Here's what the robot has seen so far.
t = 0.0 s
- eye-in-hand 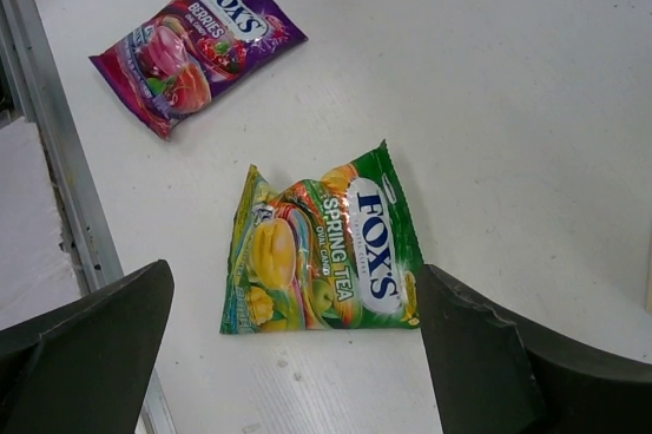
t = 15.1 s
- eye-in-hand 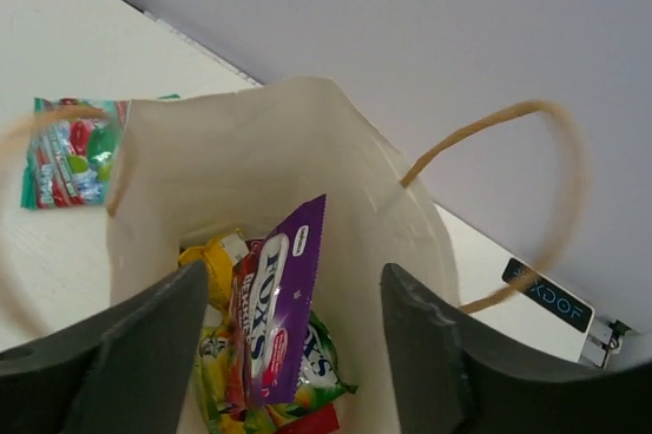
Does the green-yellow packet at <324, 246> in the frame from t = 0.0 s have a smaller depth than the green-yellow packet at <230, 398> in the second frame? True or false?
true
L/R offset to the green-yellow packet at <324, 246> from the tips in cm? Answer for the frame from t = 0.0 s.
right 1.4
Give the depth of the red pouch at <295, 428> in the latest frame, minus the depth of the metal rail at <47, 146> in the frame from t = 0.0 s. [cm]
-6.7
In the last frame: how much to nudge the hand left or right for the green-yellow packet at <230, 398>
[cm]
left 6.5
